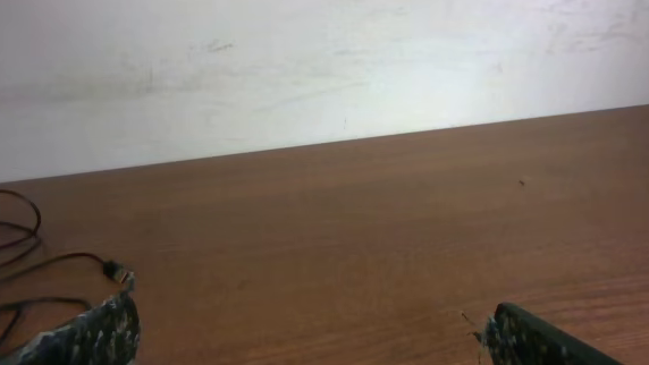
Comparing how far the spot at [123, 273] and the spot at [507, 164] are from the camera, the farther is the spot at [507, 164].
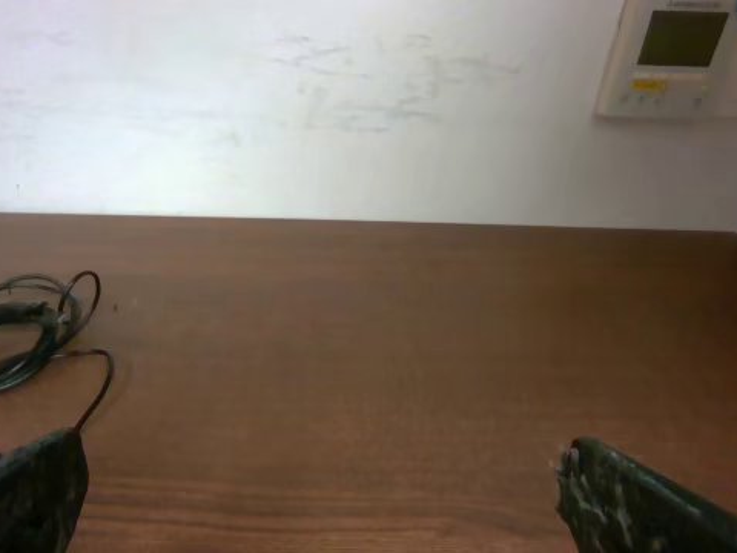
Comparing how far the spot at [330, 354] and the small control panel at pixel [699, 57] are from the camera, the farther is the small control panel at pixel [699, 57].
